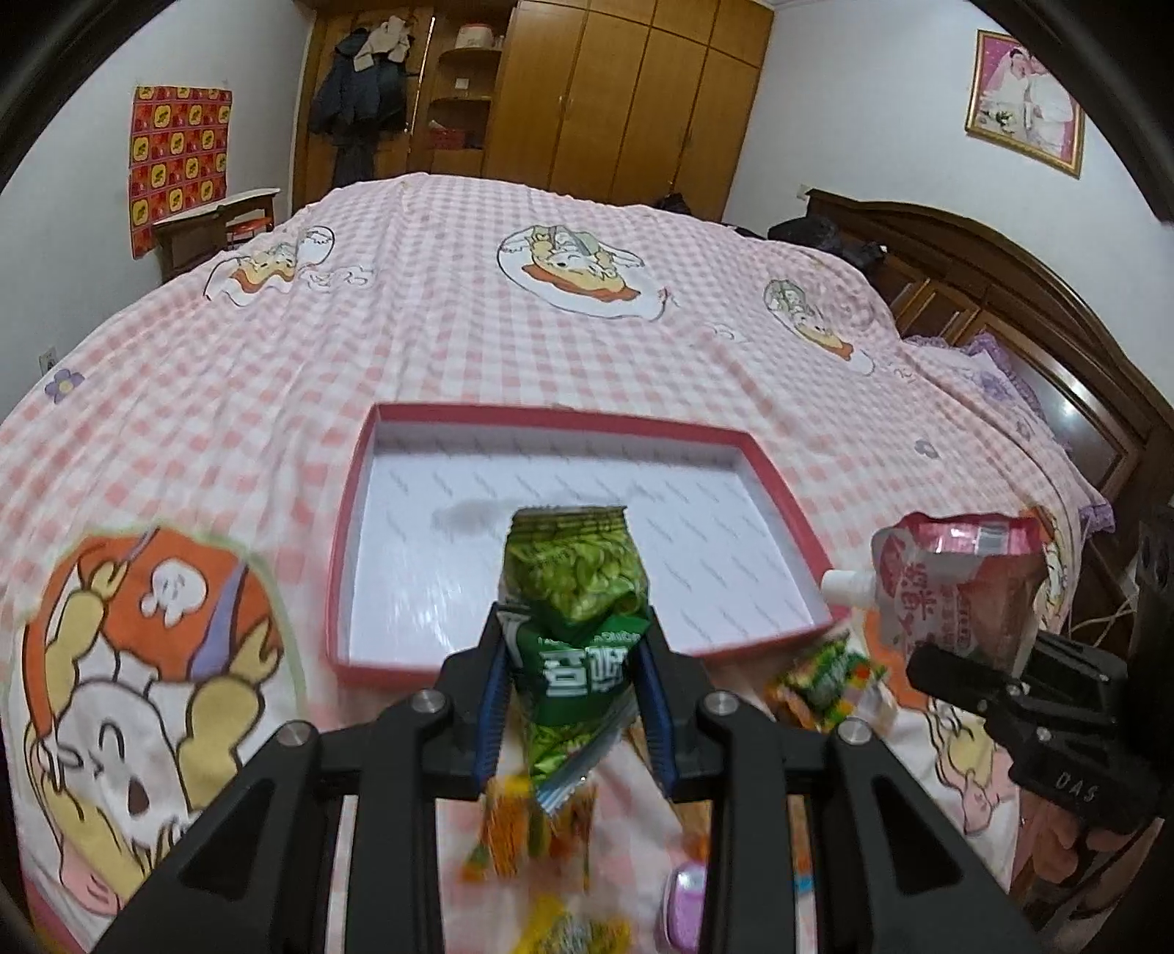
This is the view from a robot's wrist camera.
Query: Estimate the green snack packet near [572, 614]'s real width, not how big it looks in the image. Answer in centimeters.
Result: 2.8 centimeters
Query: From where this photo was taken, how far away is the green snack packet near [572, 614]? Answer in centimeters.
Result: 9.3 centimeters
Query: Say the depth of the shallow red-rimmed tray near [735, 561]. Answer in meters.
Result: 0.278 meters
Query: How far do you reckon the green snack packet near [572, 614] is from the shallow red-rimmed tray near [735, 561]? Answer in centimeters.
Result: 21.5 centimeters
